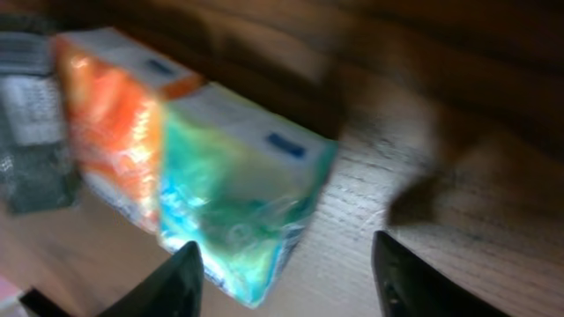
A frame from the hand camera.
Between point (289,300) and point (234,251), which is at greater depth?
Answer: Point (289,300) sits farther back.
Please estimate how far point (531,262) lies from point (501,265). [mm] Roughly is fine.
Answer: Estimated: 7 mm.
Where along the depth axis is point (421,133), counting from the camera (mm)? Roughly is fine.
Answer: Its depth is about 83 mm.
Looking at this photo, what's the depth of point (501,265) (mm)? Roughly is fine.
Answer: The depth is 89 mm.
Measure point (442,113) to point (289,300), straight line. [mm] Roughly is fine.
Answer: It's about 116 mm.
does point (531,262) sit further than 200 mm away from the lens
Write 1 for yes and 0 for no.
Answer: 0
